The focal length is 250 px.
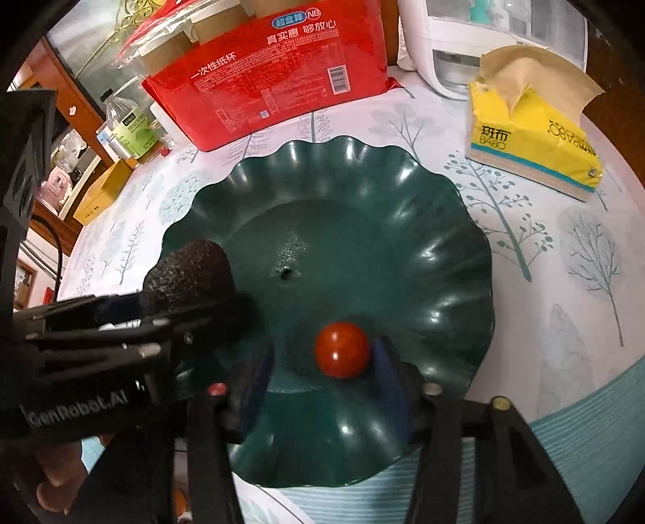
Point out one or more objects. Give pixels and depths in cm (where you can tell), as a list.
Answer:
- yellow tissue pack (532, 141)
- white appliance (476, 44)
- green plate (444, 210): 13.0 cm
- yellow box (101, 194)
- avocado (190, 274): 13.3 cm
- small red tomato (342, 350): 10.8 cm

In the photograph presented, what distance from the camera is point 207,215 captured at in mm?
190

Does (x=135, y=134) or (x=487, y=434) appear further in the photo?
(x=135, y=134)

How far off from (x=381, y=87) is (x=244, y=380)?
1.109 feet

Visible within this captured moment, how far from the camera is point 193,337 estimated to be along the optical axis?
3.59 inches

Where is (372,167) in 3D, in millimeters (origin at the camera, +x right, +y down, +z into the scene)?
(36, -80, 165)

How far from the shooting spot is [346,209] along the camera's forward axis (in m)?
0.17

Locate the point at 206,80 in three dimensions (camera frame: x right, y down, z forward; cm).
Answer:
(-12.6, -21.3, 17.9)

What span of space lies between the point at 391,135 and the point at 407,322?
0.598ft

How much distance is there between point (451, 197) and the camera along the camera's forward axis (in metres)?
0.13

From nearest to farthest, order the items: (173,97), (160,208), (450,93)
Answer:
(173,97) → (450,93) → (160,208)

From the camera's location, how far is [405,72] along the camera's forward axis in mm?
274

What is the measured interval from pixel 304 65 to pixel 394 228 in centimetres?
21.7

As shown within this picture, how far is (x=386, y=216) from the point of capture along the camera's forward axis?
6.03 inches

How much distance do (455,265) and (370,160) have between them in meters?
0.10

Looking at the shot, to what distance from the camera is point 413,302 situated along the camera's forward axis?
12.6cm

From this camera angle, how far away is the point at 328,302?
142mm

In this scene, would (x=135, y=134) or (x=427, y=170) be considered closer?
(x=427, y=170)
